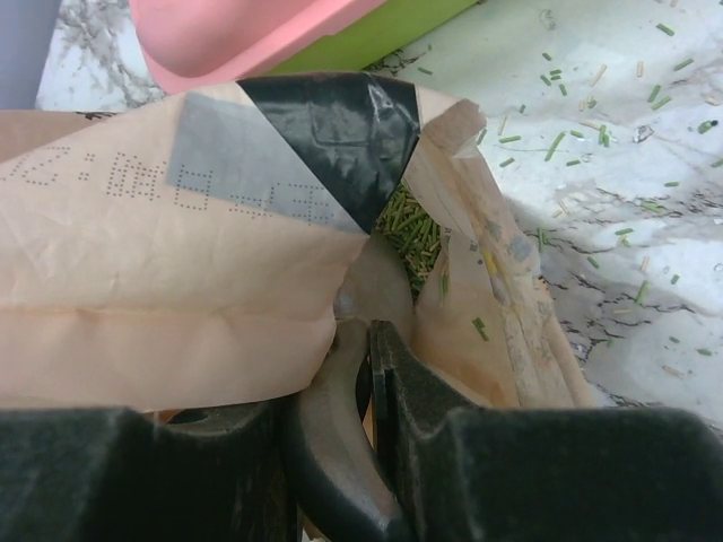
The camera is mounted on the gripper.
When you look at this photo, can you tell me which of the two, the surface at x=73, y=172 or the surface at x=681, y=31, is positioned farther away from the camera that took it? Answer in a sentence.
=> Of the surface at x=73, y=172 and the surface at x=681, y=31, the more distant from the viewpoint is the surface at x=681, y=31.
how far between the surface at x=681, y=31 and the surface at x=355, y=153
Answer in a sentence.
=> The segment joining the surface at x=681, y=31 and the surface at x=355, y=153 has a length of 20.8 cm.
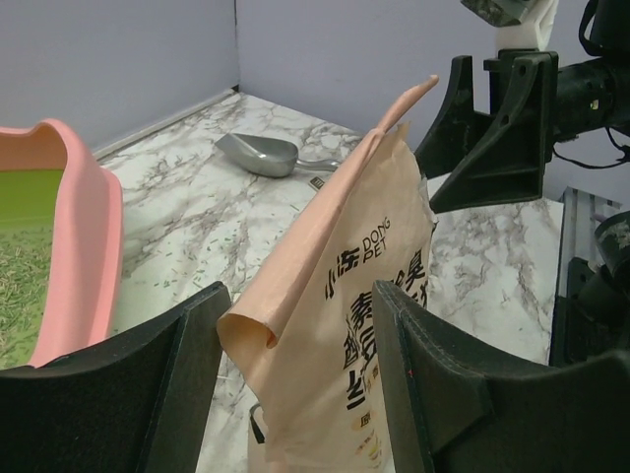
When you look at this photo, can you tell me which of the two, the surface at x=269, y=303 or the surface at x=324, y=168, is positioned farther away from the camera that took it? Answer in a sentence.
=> Of the surface at x=269, y=303 and the surface at x=324, y=168, the more distant from the viewpoint is the surface at x=324, y=168.
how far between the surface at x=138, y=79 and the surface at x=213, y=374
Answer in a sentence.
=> The segment joining the surface at x=138, y=79 and the surface at x=213, y=374 has a length of 70.4 cm.
